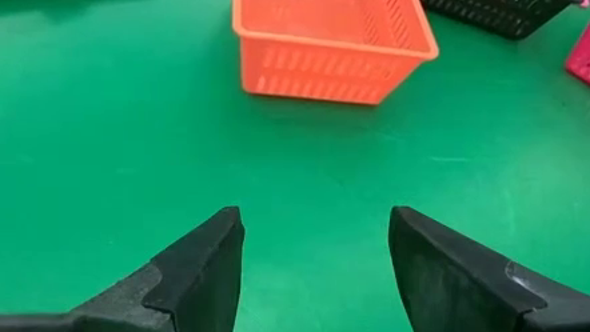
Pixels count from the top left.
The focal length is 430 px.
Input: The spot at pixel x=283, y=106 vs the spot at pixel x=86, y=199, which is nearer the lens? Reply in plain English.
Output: I'd say the spot at pixel x=86, y=199.
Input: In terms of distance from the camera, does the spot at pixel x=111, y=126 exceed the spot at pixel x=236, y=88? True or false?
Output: false
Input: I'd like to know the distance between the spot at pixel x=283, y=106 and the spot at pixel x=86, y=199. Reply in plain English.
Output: They're about 0.127 meters apart.
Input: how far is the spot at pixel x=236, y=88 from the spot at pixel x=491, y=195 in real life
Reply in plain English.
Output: Roughly 0.170 meters.
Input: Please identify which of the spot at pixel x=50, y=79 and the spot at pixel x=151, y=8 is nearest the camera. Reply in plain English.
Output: The spot at pixel x=50, y=79 sits closer.
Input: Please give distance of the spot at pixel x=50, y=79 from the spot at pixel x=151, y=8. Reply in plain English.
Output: Somewhere around 0.091 meters.
